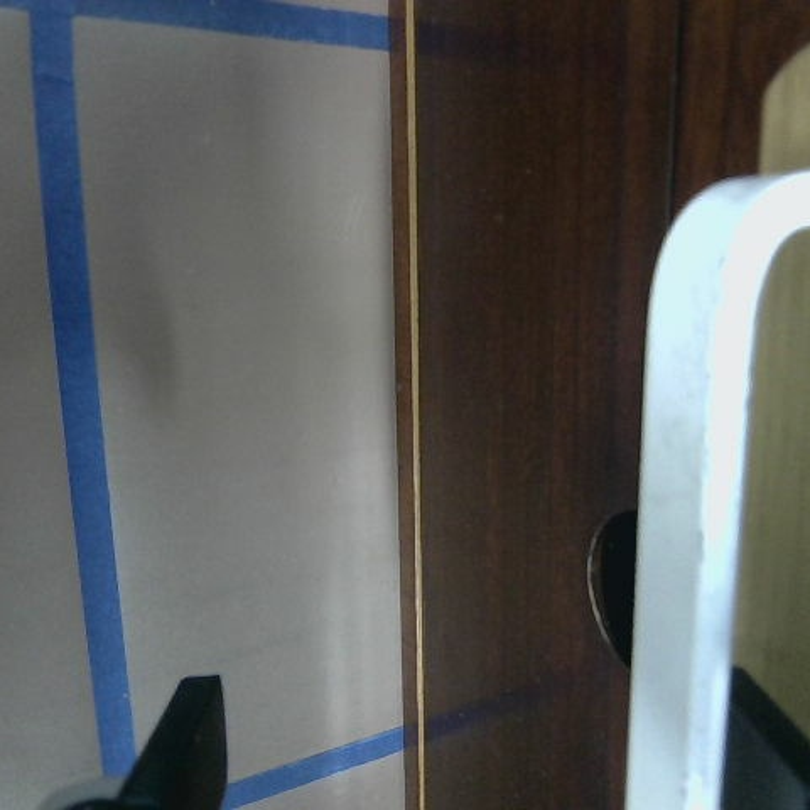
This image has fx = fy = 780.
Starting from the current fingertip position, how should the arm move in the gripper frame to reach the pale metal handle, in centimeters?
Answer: Right by 3.0 cm, up by 5.2 cm and back by 4.8 cm.
